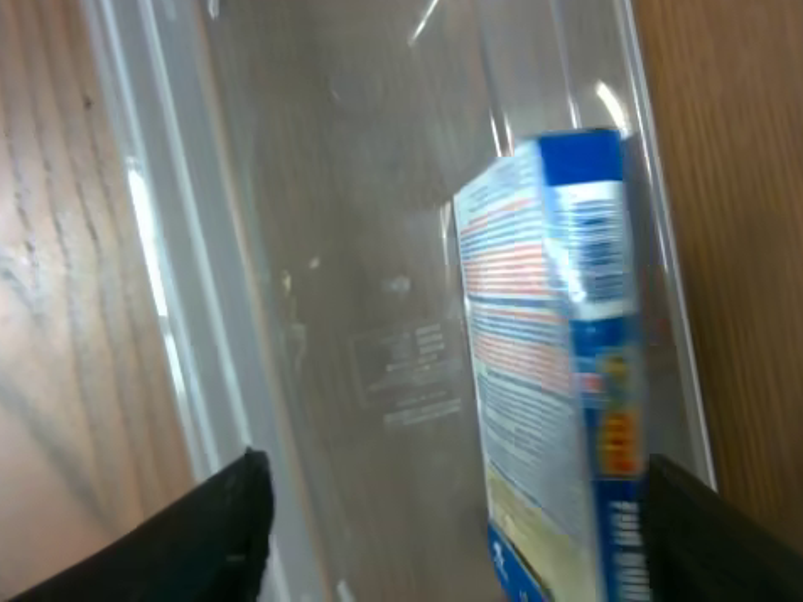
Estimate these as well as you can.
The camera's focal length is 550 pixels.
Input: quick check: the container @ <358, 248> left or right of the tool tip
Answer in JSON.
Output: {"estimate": "left"}
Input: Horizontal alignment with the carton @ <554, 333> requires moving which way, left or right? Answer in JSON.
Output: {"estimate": "right"}
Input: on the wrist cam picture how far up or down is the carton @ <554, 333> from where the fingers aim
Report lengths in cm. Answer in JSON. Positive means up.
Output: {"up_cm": 0.5}
